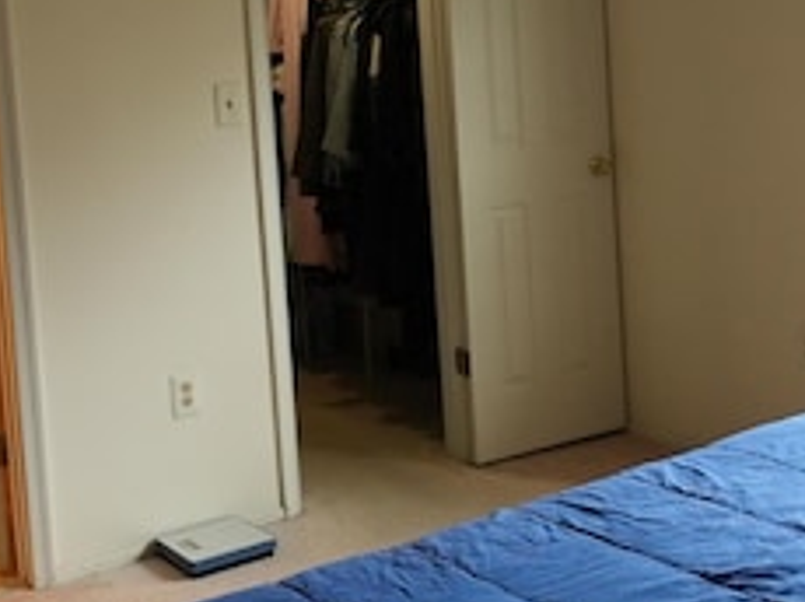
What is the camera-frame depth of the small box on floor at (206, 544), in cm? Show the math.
Opposite edges: (163, 562), (270, 530)
Real size parallel to the image plane ~ 29.4 cm
Size in the image = sqrt((270 - 163)**2 + (562 - 530)**2) = 112 px
Focal length ~ 1370 px
Depth = focal length * real size / size in the image = 1370 * 29.4 / 112 = 359.6 cm
